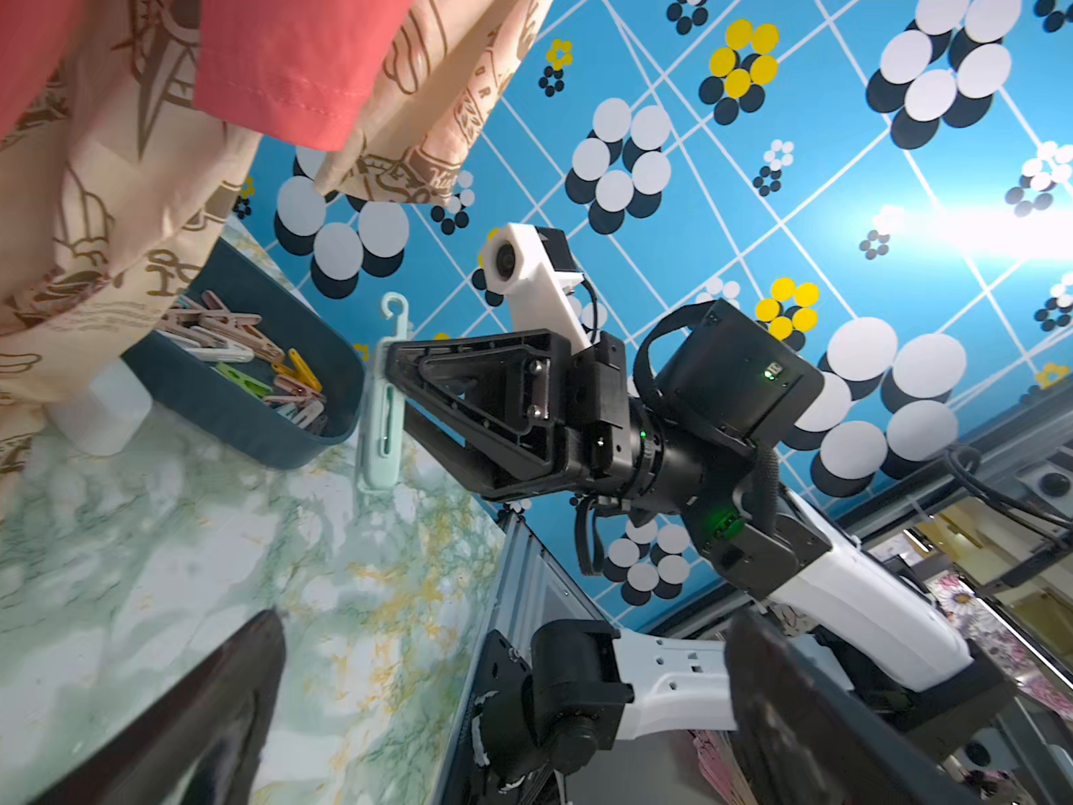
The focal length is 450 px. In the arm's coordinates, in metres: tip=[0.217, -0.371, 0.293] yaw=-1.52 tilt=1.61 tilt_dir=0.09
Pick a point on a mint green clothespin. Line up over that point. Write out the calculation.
Mint green clothespin: pixel (381, 410)
Going straight down, the gripper lands: below the image
Offset right in the image ≈ -0.029 m
Offset up in the image ≈ 0.110 m
Image right, in the arm's axes = (cos(yaw), sin(yaw)) = (cos(-1.52), sin(-1.52)) = (0.051, -0.999)
Image up, in the arm's axes = (-sin(yaw), cos(yaw)) = (0.999, 0.051)
Move = offset right * image right + offset up * image up = -0.029 * (0.051, -0.999) + 0.110 * (0.999, 0.051) = (0.108, 0.035) m
Goal = tip + move = (0.217, -0.371) + (0.108, 0.035) = (0.325, -0.336) m
Distance to move = sqrt(0.108^2 + 0.035^2) = 0.114 m
Lined up before the move (within 0.02 m)? 0.114 >= 0.02, so no
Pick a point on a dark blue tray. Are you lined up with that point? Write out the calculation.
Dark blue tray: pixel (255, 436)
Going straight down, the gripper lands: below the image
Offset right in the image ≈ -0.062 m
Offset up in the image ≈ 0.278 m
Image right, in the arm's axes = (cos(yaw), sin(yaw)) = (cos(-1.52), sin(-1.52)) = (0.051, -0.999)
Image up, in the arm's axes = (-sin(yaw), cos(yaw)) = (0.999, 0.051)
Move = offset right * image right + offset up * image up = -0.062 * (0.051, -0.999) + 0.278 * (0.999, 0.051) = (0.275, 0.076) m
Goal = tip + move = (0.217, -0.371) + (0.275, 0.076) = (0.492, -0.295) m
Distance to move = sqrt(0.275^2 + 0.076^2) = 0.285 m
Lined up (within 0.02 m)? 0.285 >= 0.02, so no
